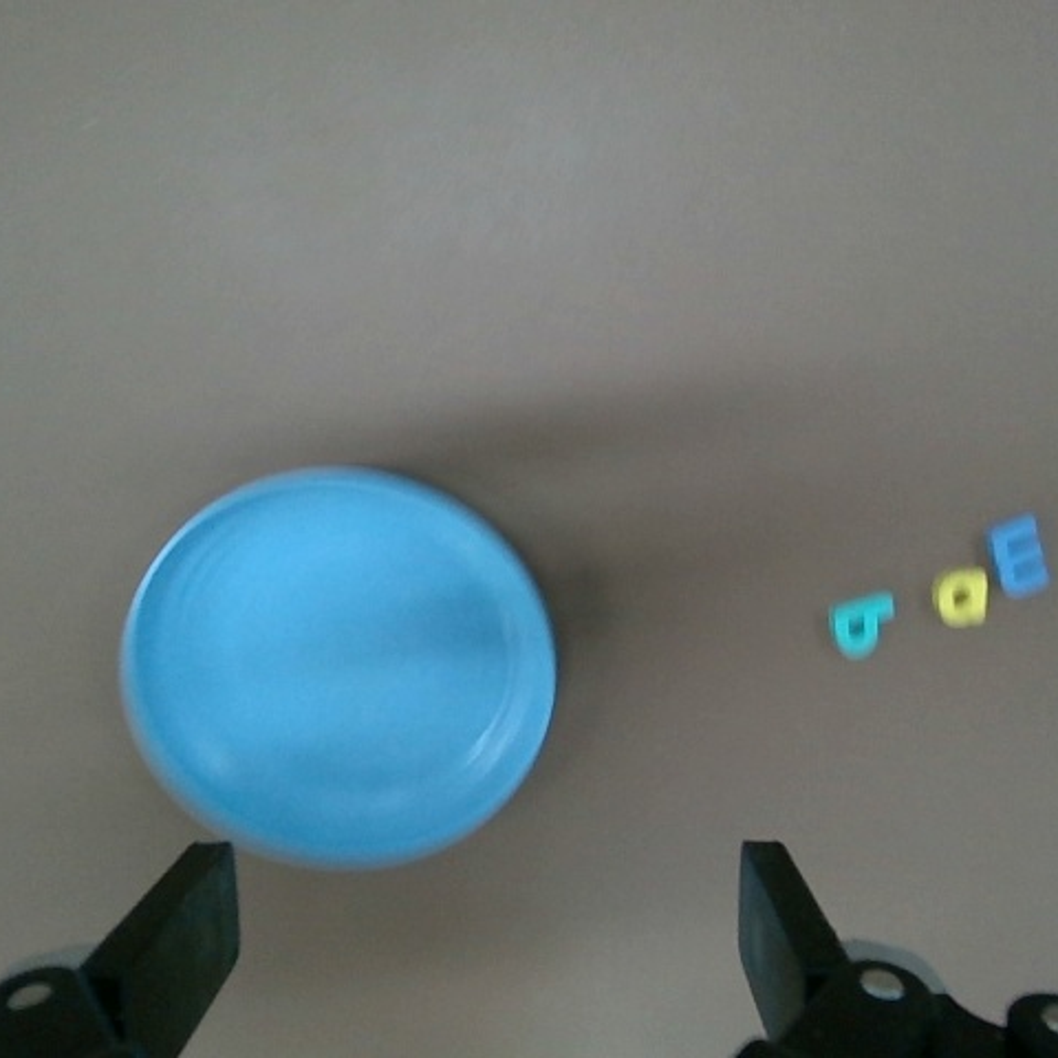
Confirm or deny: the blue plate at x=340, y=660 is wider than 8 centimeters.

yes

